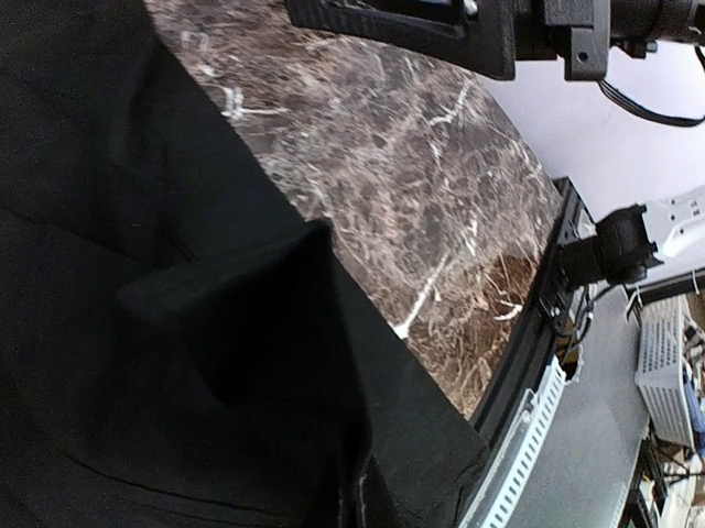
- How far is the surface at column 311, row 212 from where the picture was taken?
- It's about 283 mm away.
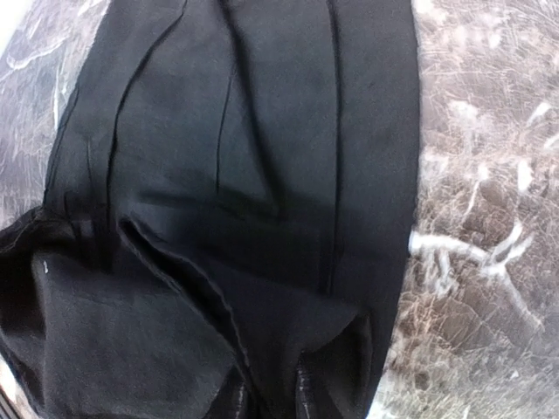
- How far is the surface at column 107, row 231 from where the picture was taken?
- It's about 166 mm away.
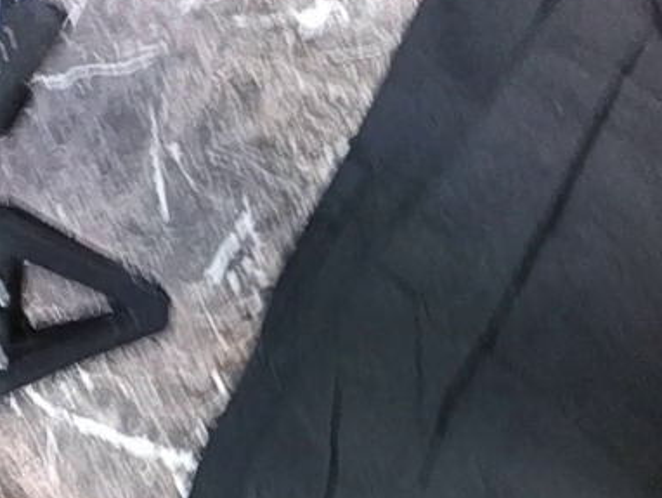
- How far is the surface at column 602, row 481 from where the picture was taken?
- It's about 182 mm away.
